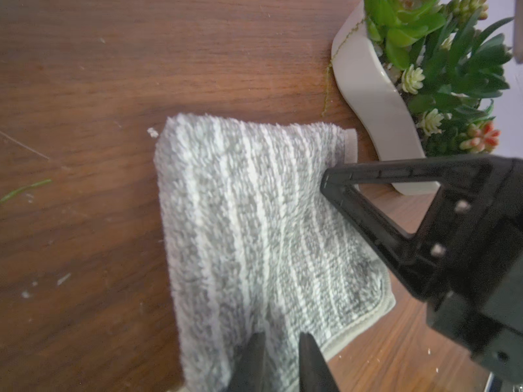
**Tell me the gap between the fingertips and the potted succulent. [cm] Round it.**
approximately 18 cm

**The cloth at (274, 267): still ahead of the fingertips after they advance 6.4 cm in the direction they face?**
no

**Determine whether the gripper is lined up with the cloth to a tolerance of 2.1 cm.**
yes

